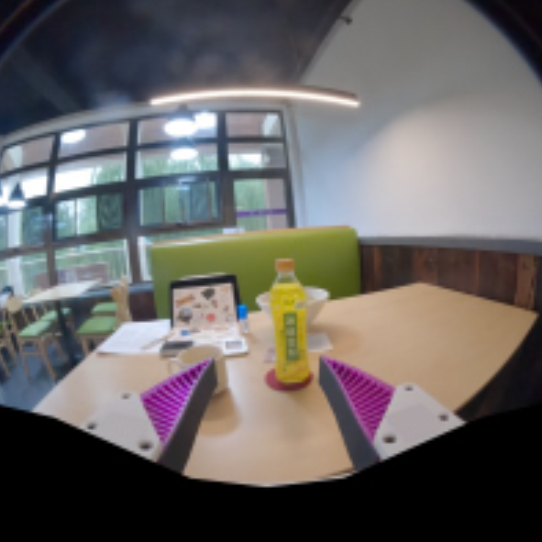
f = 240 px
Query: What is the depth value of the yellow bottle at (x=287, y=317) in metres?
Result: Around 0.403m.
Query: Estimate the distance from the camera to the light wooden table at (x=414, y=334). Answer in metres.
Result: 0.536m, roughly.
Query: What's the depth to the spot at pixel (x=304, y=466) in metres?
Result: Looks like 0.224m.
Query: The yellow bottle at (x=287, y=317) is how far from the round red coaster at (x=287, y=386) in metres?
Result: Somewhere around 0.138m.
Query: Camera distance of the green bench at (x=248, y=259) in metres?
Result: 1.395m, roughly.
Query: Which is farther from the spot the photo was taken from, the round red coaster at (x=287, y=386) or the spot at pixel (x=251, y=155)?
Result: The spot at pixel (x=251, y=155) is more distant.
